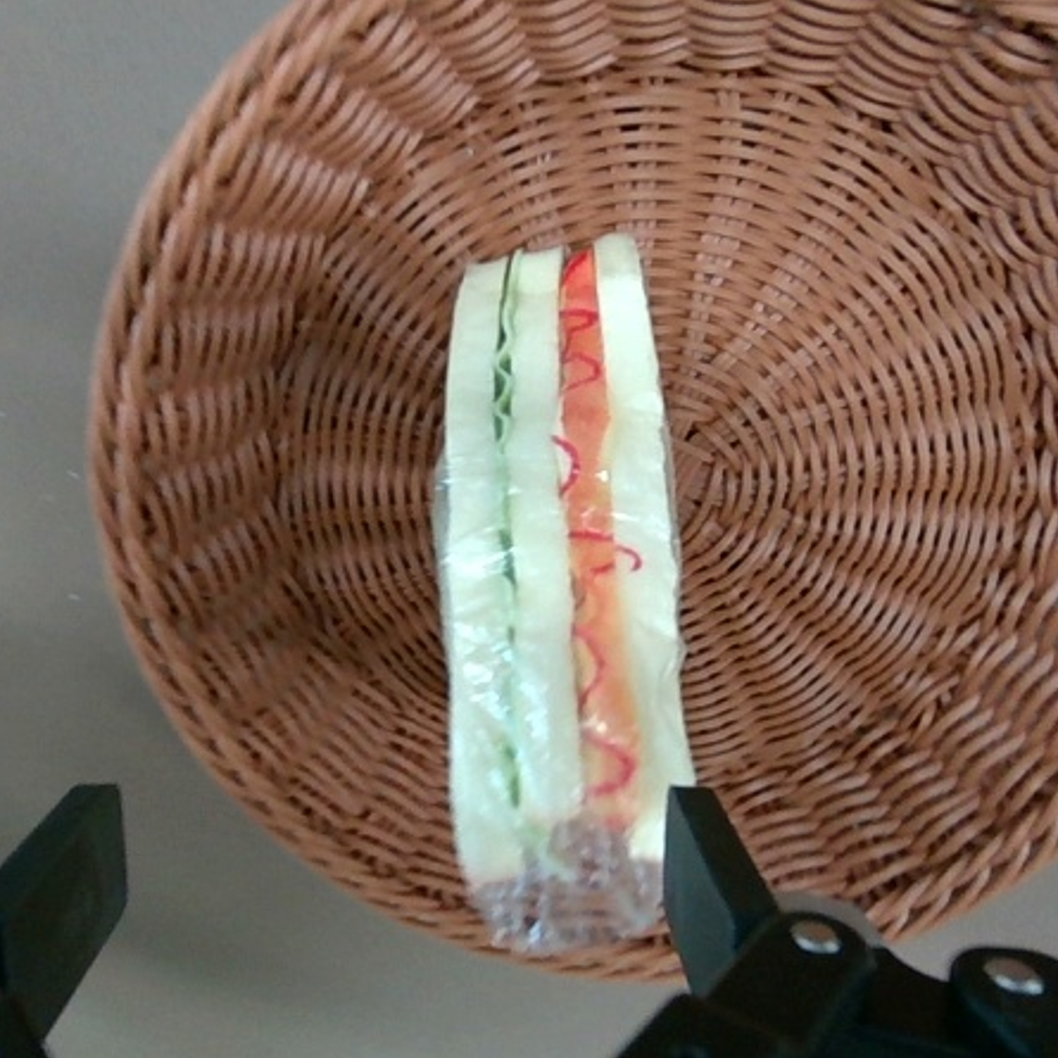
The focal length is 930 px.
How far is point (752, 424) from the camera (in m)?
0.261
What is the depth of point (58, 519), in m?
0.302
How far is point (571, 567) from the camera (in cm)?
19.6
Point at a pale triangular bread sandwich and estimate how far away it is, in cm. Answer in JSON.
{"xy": [562, 609], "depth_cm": 19.2}
